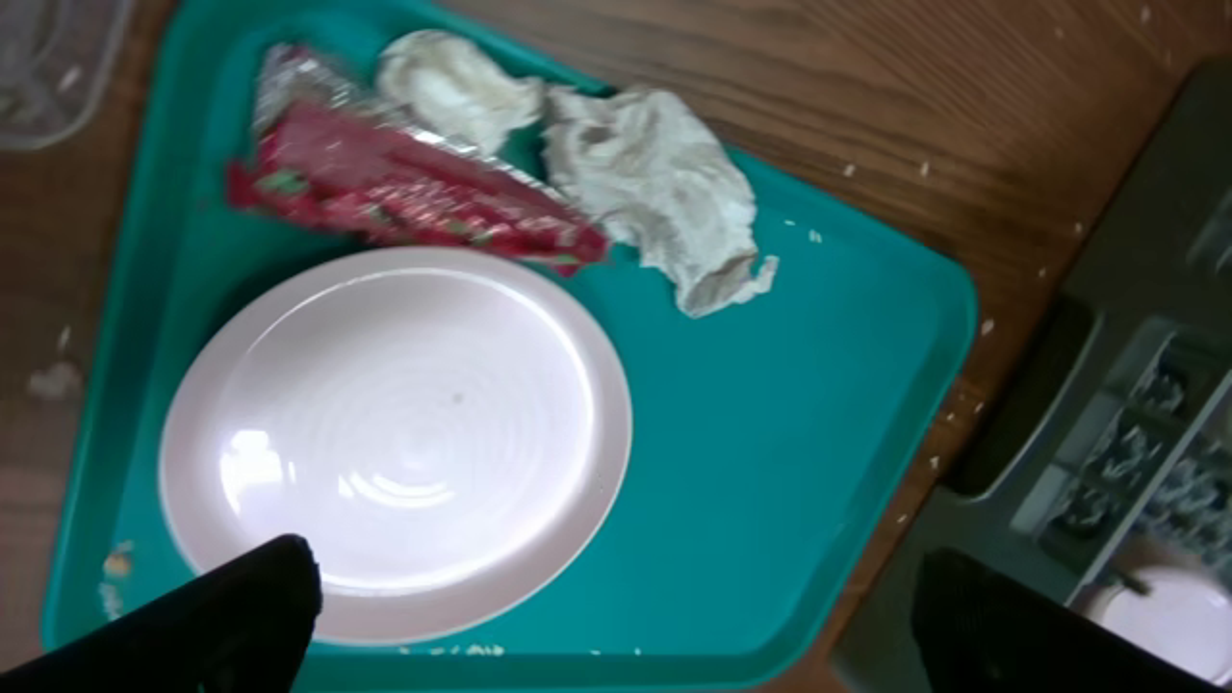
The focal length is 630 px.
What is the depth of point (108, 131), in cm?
20.2
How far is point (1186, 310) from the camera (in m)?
0.361
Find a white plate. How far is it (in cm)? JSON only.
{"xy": [399, 420], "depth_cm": 26.6}
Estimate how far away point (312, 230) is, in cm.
23.0
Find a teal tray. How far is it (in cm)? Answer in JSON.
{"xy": [790, 385], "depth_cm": 35.3}
